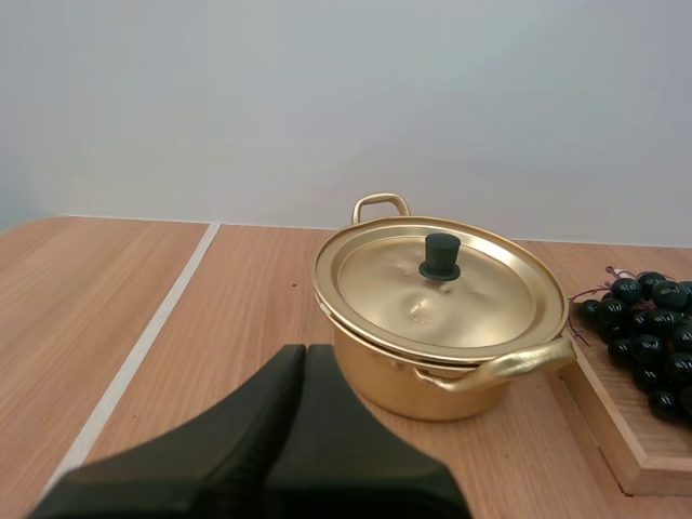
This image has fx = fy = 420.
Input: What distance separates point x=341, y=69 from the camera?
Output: About 40.8 cm.
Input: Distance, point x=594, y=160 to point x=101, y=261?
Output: About 52.5 cm.
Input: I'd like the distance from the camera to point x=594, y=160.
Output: About 45.4 cm.
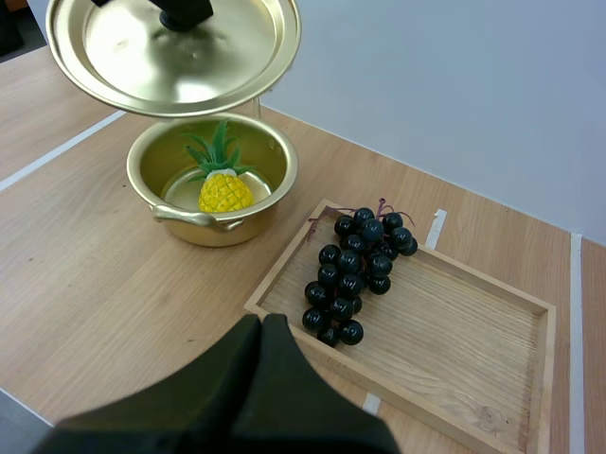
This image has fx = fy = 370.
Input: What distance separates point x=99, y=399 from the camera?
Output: About 28.3 cm.
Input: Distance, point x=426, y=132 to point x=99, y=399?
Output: About 44.7 cm.
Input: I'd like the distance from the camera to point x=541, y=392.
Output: About 30.5 cm.
